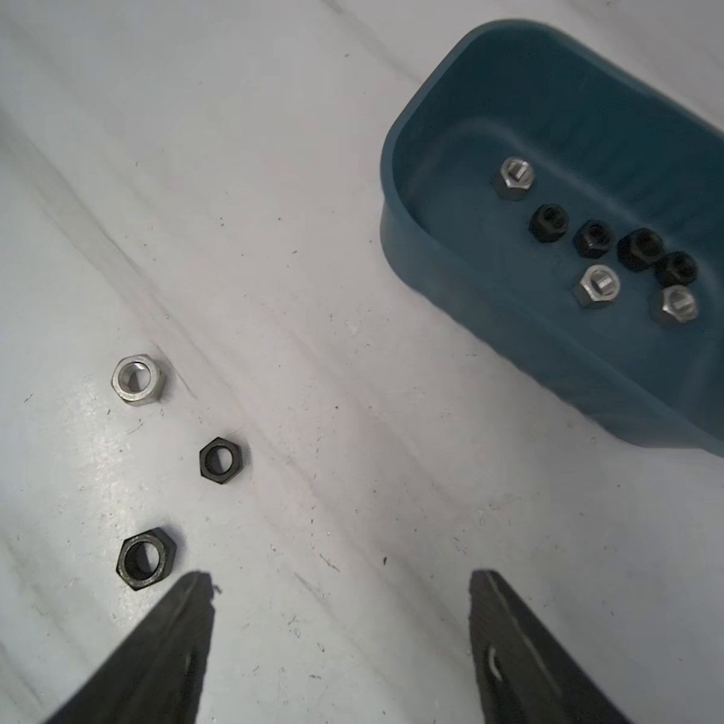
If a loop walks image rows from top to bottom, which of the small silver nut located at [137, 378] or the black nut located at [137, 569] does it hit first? The small silver nut.
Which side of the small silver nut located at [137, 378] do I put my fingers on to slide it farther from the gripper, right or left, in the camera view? Right.
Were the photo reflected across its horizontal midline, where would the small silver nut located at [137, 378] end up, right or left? Left.
